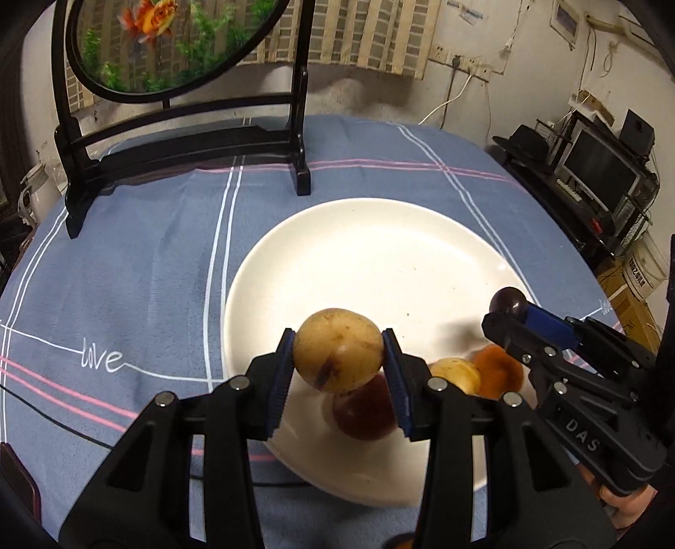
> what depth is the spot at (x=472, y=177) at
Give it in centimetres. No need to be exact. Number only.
37
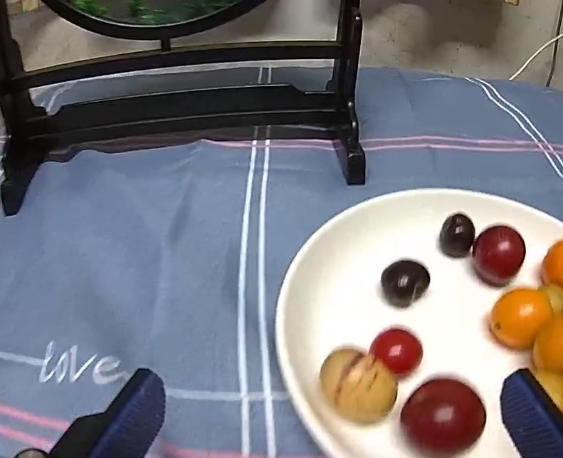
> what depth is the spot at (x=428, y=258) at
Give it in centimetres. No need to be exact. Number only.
30
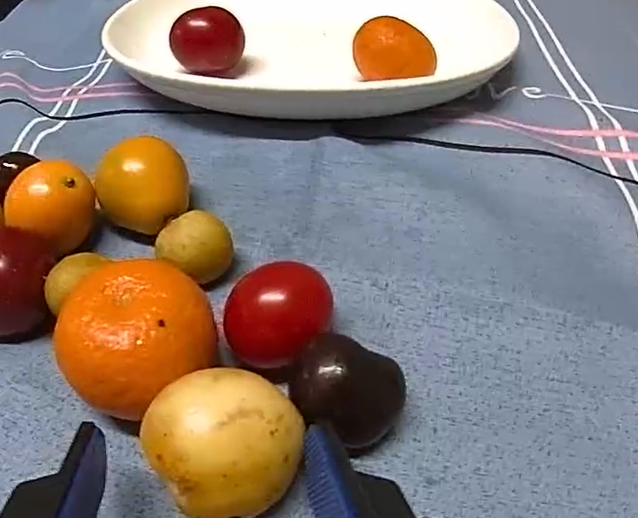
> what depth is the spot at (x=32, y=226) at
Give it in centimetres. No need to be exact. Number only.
17
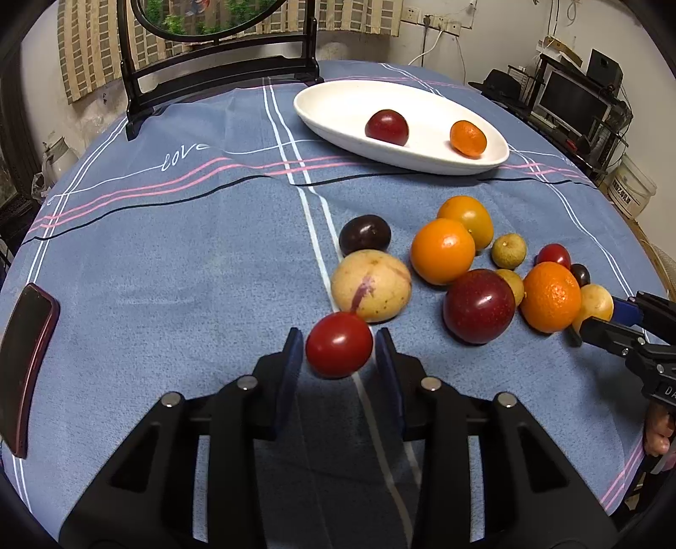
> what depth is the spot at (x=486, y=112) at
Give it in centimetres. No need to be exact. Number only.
37
